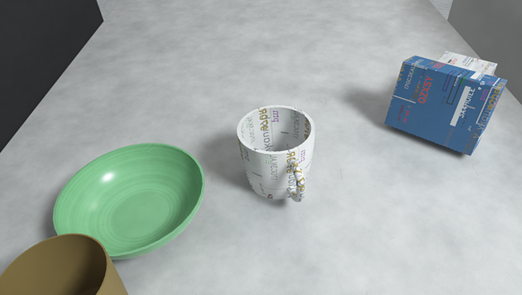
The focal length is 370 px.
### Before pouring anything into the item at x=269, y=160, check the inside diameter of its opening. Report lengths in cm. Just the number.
8.4

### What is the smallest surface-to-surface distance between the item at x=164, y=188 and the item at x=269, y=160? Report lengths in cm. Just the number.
5.0

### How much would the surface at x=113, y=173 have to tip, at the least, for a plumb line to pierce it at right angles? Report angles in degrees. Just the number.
49

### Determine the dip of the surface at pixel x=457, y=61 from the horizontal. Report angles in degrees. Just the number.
0

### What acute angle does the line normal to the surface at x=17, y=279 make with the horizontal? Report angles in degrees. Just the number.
2

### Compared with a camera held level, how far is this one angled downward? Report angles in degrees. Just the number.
42

